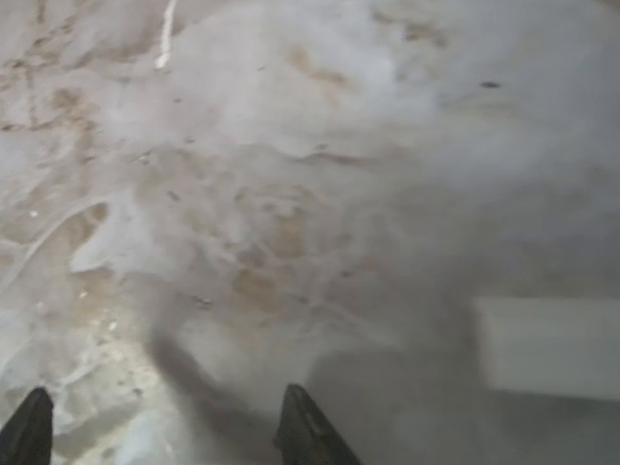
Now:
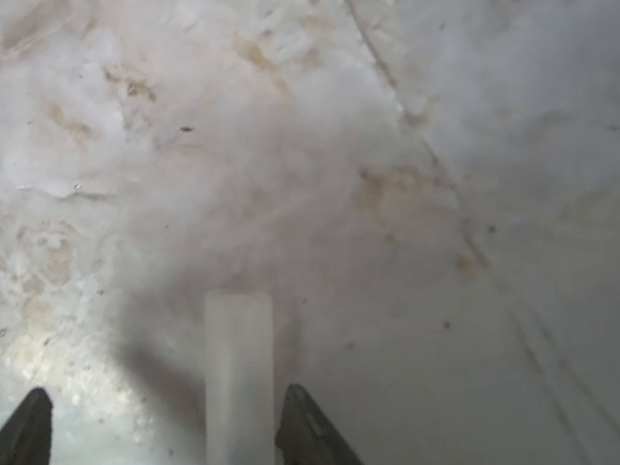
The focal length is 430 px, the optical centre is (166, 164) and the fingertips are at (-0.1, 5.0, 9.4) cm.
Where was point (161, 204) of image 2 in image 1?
[443, 175]
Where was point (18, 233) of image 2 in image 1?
[236, 194]
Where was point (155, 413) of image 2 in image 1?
[411, 428]
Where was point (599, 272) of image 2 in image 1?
out of view
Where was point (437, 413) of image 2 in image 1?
out of view
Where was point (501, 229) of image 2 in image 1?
out of view
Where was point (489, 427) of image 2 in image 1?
out of view
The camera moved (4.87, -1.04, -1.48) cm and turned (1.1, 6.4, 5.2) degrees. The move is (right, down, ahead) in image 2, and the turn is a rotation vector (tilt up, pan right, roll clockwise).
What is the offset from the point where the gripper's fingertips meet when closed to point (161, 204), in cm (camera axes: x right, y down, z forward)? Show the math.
In image 1: (443, 175)
Lens distortion: small
Corrected for the turn = (443, 175) rotated by (-1.1, -6.4, -5.2) degrees = (380, 161)
Shift in x = 380 - 161 = 219 px
Pixels from centre = 380 - 166 = 214 px
Depth = (focal length * move right - pixels from centre * move ahead) / shift = (430 * 4.87 - 214 * (-1.48)) / 219 = (2094.1 - (-316.72)) / 219 = 2410.82 / 219 = 11.0 cm
Right of the camera = (x - centre x) * depth / focal length = (161 - 166) * 11.0 / 430 = -0.1 cm
Down from the camera = (y - centre y) * depth / focal length = (204 - 164) * 11.0 / 430 = 1.0 cm
From the fingertips = (right, down, depth) - fingertips = (-0.1, 1.0, 11.0) - (-0.1, 5.0, 9.4) = (0.0, -4.0, 1.6) cm
Is that point where the fingertips would close? no
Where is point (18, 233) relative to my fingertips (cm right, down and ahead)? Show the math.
In image 1: (236, 194)
Lens distortion: small
Corrected for the turn = (236, 194) rotated by (-1.1, -6.4, -5.2) degrees = (190, 198)
Shift in x = 190 - 18 = 172 px
Pixels from centre = 190 - 166 = 24 px
Depth = (focal length * move right - pixels from centre * move ahead) / shift = (430 * 4.87 - 24 * (-1.48)) / 172 = (2094.1 - (-35.52)) / 172 = 2129.62 / 172 = 12.4 cm
Right of the camera = (x - centre x) * depth / focal length = (18 - 166) * 12.4 / 430 = -4.3 cm
Down from the camera = (y - centre y) * depth / focal length = (233 - 164) * 12.4 / 430 = 2.0 cm
From the fingertips = (right, down, depth) - fingertips = (-4.3, 2.0, 12.4) - (-0.1, 5.0, 9.4) = (-4.2, -3.0, 3.0) cm
Is that point where the fingertips would close? no
